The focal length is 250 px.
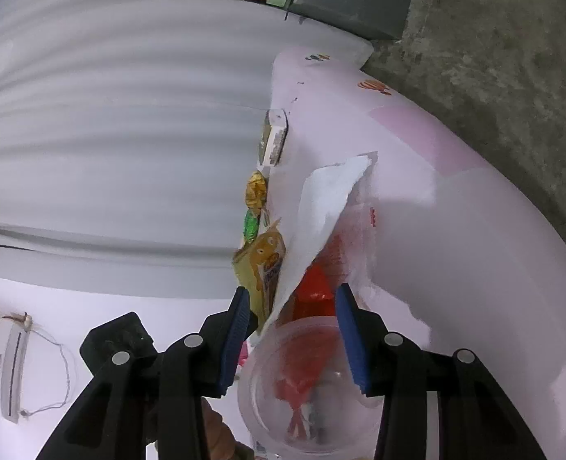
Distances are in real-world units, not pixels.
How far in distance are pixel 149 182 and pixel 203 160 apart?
28.0cm

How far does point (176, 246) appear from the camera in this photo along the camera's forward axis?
1314 mm

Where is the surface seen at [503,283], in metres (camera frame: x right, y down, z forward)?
(0.090, 0.022, 0.072)

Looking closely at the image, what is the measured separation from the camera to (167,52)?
2.207 feet

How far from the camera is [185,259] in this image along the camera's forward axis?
1392 millimetres

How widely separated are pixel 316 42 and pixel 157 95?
63.9 centimetres

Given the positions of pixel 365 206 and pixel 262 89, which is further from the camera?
pixel 262 89

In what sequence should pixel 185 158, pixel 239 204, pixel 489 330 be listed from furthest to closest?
pixel 239 204
pixel 185 158
pixel 489 330

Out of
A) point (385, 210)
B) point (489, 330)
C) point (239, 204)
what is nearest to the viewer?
point (489, 330)

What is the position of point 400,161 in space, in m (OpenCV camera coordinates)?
(0.072, -0.042, 0.138)

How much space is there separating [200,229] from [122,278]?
22.18 inches

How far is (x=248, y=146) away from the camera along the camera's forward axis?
102.8 cm

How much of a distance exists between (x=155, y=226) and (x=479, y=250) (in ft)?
4.367

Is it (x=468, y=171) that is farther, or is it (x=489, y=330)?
(x=468, y=171)

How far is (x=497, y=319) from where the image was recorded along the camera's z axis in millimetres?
68

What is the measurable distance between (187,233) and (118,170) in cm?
49.4

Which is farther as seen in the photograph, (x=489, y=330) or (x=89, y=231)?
(x=89, y=231)

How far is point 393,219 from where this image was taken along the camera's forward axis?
5.33 inches

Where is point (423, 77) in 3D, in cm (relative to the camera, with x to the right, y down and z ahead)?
(43.5, -47.9, 58.8)

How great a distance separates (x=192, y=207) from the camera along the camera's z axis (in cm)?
116.7

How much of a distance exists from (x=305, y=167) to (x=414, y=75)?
0.687m

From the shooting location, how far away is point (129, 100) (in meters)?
0.750

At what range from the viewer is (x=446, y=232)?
0.102 metres
